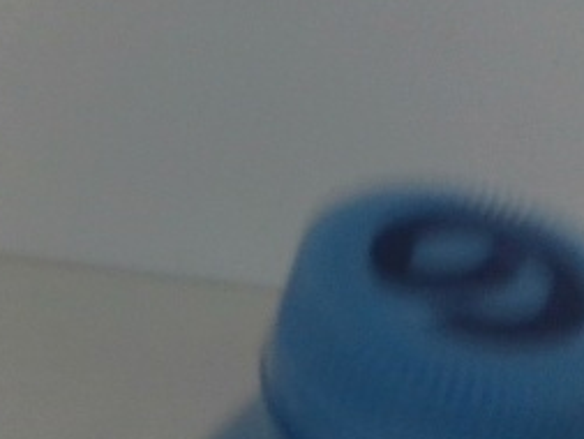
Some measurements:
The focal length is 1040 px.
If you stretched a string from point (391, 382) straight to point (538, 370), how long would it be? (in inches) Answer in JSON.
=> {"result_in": 2.0}
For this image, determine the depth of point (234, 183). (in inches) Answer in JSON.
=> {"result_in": 14.2}
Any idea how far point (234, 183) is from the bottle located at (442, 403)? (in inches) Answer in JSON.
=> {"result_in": 4.1}
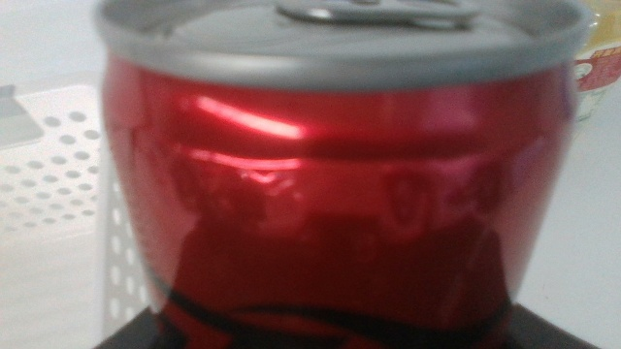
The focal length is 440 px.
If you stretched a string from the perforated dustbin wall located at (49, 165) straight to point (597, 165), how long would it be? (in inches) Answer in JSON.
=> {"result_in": 15.6}
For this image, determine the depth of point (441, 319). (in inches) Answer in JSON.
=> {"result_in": 4.0}
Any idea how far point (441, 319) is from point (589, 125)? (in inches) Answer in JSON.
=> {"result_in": 13.7}
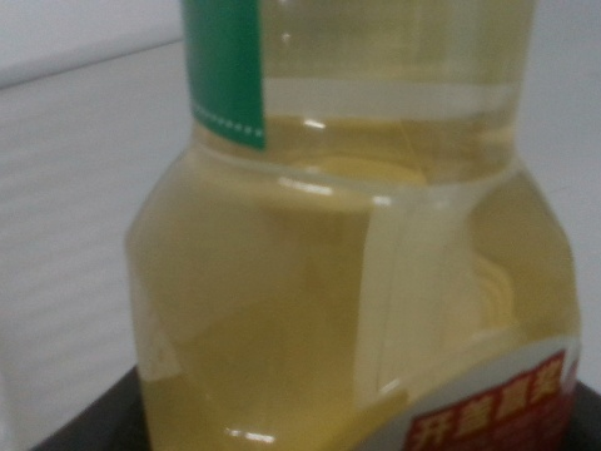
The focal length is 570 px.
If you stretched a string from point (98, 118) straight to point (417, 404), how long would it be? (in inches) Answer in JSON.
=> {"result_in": 12.8}
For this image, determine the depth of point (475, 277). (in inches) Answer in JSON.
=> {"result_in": 12.1}
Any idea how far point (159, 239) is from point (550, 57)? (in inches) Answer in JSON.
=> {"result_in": 14.6}
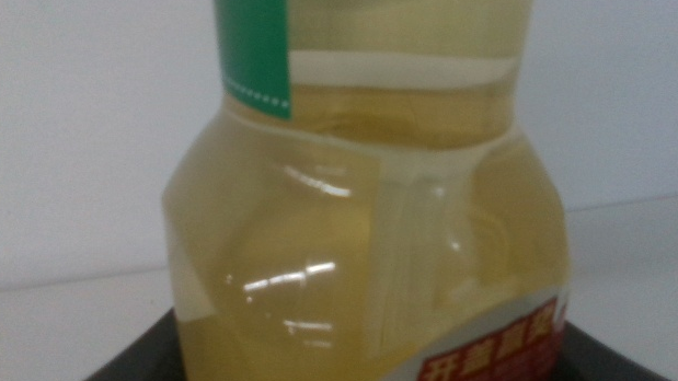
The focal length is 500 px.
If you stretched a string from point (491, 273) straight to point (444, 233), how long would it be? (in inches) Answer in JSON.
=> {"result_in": 1.6}
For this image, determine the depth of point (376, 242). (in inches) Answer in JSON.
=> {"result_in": 12.3}
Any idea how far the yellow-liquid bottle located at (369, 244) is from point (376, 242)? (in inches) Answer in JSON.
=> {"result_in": 0.2}
